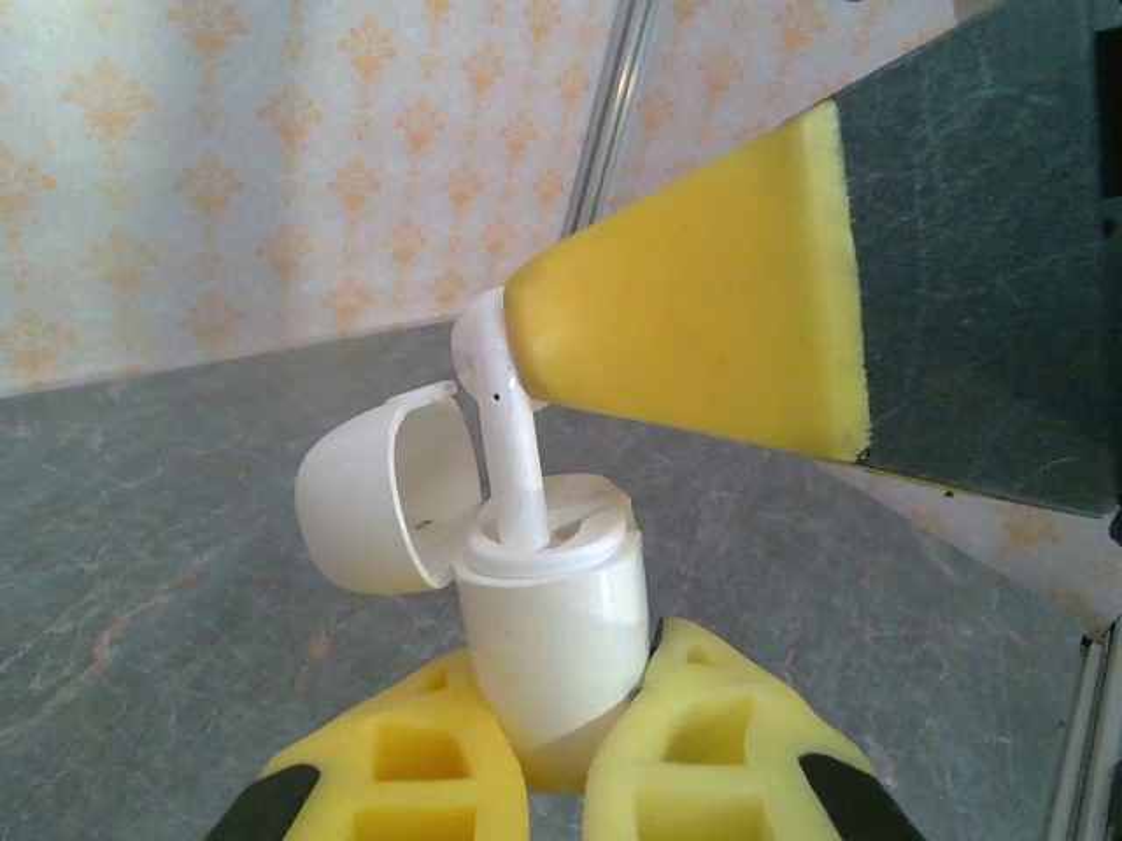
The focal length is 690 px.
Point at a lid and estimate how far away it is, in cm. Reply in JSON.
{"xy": [388, 486], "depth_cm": 6.7}
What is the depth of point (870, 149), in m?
0.06
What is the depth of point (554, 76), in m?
0.80
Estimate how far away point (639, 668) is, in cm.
7.4
